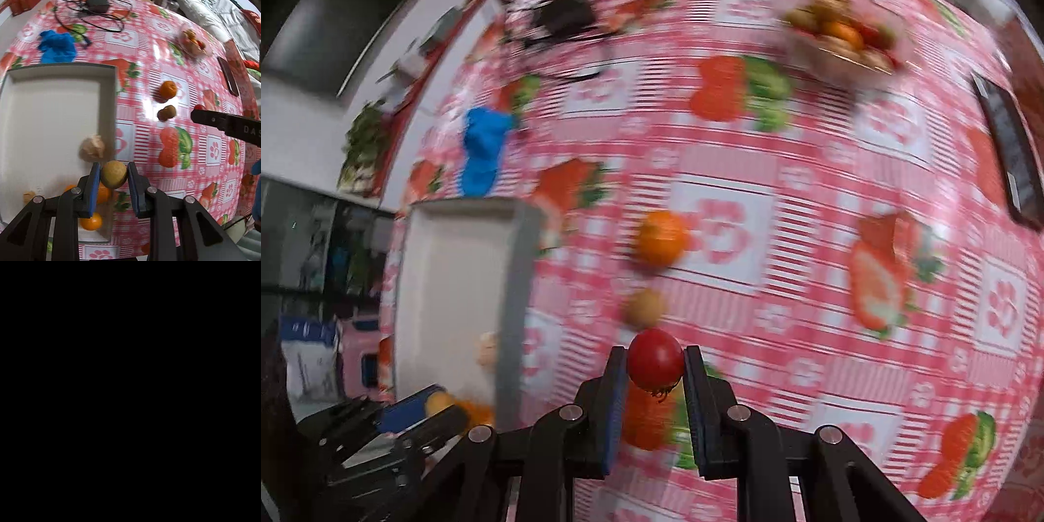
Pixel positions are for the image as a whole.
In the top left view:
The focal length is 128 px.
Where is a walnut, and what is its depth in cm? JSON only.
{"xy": [91, 148], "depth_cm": 17.3}
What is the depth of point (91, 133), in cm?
19.7
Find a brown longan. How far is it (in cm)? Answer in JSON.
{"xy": [166, 113], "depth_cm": 20.7}
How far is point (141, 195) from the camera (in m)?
0.07
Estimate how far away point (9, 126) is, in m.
0.17
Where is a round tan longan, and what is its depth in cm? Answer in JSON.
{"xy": [114, 177], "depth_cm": 9.9}
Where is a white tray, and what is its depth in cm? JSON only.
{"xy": [50, 121], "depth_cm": 18.9}
